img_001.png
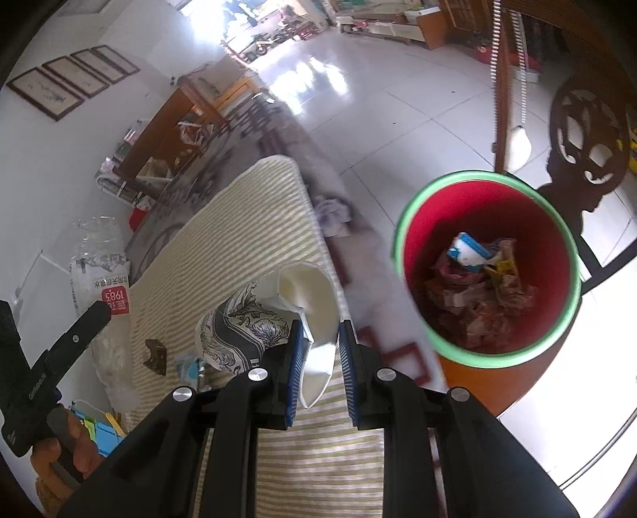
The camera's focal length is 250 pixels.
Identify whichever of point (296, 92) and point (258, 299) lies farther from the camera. It would be point (296, 92).
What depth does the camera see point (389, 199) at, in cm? Depth: 110.2 centimeters.
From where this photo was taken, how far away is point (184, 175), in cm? Around 60.2 centimeters.
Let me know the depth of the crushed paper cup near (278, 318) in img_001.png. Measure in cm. 12.6 centimeters or so.
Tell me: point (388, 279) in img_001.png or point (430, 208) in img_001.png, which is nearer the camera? Point (388, 279) in img_001.png is in front.
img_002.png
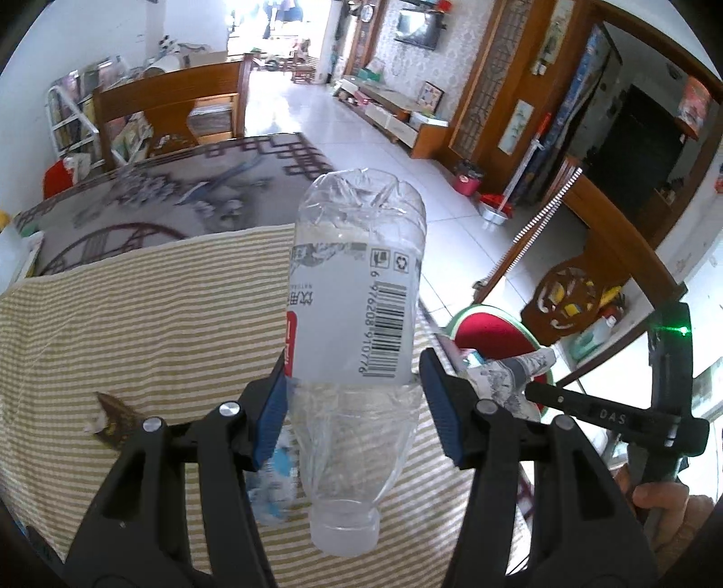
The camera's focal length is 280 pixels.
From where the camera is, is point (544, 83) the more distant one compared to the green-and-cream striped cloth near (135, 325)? Yes
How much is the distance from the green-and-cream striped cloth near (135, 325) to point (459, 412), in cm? It's about 33.6 centimeters.
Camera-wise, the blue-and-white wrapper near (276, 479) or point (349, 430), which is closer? The closer one is point (349, 430).
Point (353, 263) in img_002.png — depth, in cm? I'd say 10.1 centimeters.
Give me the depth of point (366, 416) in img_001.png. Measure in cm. Its depth is about 6.3 centimeters.
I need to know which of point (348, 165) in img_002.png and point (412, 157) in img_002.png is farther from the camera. That's point (412, 157) in img_002.png.
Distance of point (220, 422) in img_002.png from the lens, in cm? Estimated at 6.7 centimeters.
